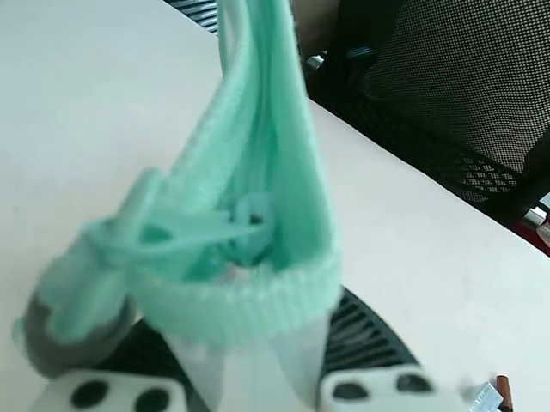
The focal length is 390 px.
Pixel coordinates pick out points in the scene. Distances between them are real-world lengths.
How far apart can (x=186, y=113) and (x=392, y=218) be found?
0.243 m

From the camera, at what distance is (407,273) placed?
0.369 meters

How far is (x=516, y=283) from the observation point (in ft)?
1.333

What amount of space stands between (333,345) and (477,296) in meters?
0.346

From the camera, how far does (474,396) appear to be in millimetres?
312

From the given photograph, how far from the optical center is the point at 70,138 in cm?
34.1

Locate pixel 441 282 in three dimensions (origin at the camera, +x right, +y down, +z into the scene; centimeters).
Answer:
(15.3, 7.4, 37.5)

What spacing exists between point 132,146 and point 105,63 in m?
0.124

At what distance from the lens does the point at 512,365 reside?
1.127 feet

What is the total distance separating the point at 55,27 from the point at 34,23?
21 millimetres

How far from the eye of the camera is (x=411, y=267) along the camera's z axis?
1.230 feet

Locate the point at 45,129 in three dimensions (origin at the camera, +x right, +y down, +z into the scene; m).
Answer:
(-0.207, -0.067, 0.339)

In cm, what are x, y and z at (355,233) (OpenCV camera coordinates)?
(7.1, 2.6, 37.9)

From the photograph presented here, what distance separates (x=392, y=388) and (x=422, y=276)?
0.319m

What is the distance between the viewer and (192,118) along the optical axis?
0.406 metres

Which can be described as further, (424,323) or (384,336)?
(424,323)

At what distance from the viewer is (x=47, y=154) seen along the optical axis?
0.324m

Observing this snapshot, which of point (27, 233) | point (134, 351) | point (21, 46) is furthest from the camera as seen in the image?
point (21, 46)

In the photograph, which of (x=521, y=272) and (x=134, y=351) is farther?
(x=521, y=272)

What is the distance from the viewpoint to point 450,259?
0.398 m

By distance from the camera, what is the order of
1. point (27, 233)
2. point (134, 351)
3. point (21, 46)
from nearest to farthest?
point (134, 351), point (27, 233), point (21, 46)

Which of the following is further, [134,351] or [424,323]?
[424,323]

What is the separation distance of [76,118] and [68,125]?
0.041 ft
